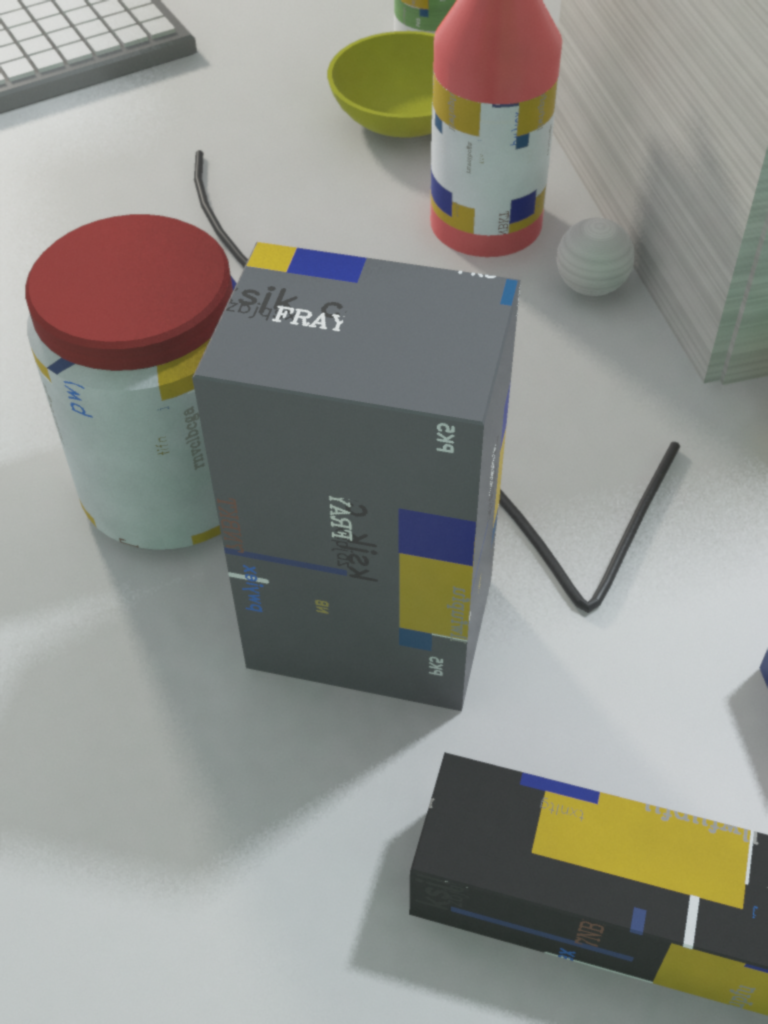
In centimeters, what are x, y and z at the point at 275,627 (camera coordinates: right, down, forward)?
(-4.2, 4.5, 47.4)

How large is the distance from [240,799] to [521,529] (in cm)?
17.3

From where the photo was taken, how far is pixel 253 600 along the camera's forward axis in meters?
0.46

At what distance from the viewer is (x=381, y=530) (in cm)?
41.1

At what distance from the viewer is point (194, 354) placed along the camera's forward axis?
46.6 centimetres

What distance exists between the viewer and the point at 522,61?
1.909 ft

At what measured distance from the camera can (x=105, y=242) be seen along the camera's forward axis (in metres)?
0.48

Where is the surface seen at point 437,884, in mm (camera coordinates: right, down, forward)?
(18, 125, 410)

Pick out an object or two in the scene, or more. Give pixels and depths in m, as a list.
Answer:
- jar [131,370]: 0.460 m
- ball [595,256]: 0.617 m

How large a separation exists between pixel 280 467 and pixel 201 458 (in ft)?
0.36

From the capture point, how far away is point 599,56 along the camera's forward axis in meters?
0.65

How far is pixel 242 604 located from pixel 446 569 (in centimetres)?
9.0

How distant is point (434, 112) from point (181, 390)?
246 mm

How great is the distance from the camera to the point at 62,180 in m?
0.72

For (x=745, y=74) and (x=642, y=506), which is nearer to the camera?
(x=745, y=74)

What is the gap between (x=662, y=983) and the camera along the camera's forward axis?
16.54 inches

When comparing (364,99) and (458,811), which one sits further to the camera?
(364,99)

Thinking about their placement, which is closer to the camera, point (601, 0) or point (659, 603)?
point (659, 603)
